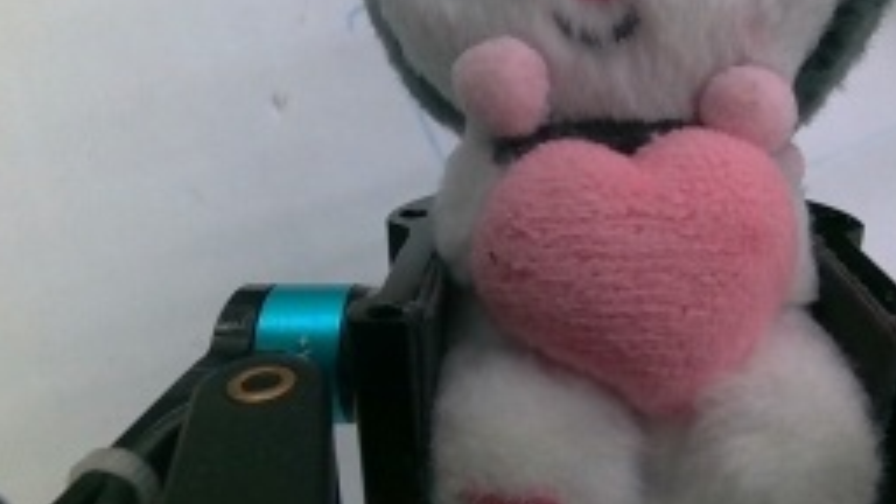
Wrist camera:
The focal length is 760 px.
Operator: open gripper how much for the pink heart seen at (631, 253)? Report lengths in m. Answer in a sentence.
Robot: The physical width of the pink heart seen at (631, 253) comes out to 0.024 m.
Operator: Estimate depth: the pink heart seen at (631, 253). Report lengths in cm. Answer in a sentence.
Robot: Relative to the camera, the pink heart seen at (631, 253) sits at a depth of 5.8 cm.
